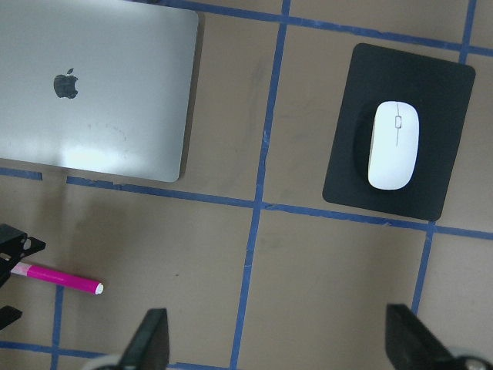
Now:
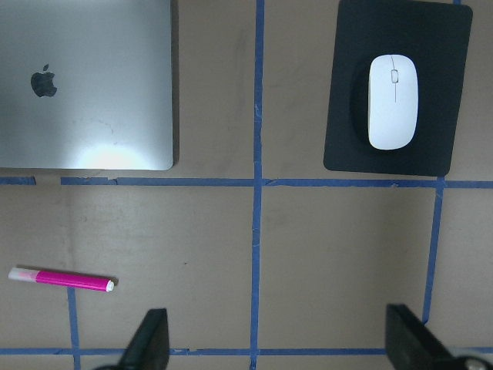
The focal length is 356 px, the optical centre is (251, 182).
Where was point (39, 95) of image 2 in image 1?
[59, 96]
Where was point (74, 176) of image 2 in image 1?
[80, 176]
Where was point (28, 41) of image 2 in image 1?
[57, 44]
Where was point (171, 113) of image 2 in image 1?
[183, 129]
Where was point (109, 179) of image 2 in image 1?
[115, 184]
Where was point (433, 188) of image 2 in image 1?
[423, 231]
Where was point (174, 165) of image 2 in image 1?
[179, 178]
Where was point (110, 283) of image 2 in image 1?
[100, 286]
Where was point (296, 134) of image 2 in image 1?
[300, 164]
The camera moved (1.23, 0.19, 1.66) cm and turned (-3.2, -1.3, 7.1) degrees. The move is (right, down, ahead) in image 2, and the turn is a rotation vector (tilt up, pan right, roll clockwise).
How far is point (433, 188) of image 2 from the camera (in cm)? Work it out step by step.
Match in image 1: (423, 231)
Lens distortion: small
Corrected for the turn = (423, 231) rotated by (3.2, 1.3, -7.1) degrees = (436, 189)
Shift in x = 436 - 433 = 3 px, too small to triangulate
Depth ≈ 46.5 cm
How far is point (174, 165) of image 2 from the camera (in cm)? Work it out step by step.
Match in image 1: (179, 178)
Lens distortion: small
Corrected for the turn = (179, 178) rotated by (3.2, 1.3, -7.1) degrees = (186, 167)
Shift in x = 186 - 174 = 12 px
Pixels from centre = 186 - 251 = -65 px
Depth = (focal length · move right - pixels from centre · move ahead) / shift = (356 · 1.23 - (-65) · 1.66) / 12 = (437.88 - (-107.9)) / 12 = 545.78 / 12 = 45.5 cm
